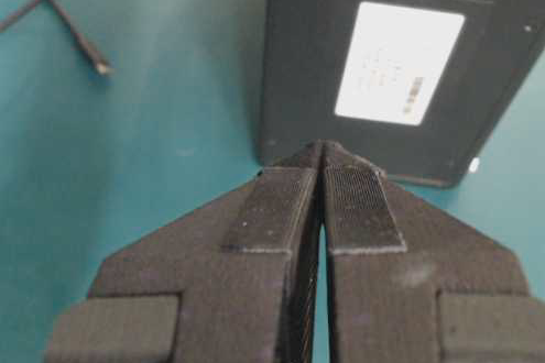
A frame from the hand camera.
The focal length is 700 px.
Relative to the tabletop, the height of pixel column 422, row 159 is four centimetres.
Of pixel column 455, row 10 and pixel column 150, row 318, pixel column 455, row 10 is lower.
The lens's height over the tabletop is thirty-seven centimetres.
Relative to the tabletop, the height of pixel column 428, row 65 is twelve centimetres.
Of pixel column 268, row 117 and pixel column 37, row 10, pixel column 37, row 10 is lower.
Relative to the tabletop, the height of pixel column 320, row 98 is nine centimetres.
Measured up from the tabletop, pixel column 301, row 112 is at seven centimetres.
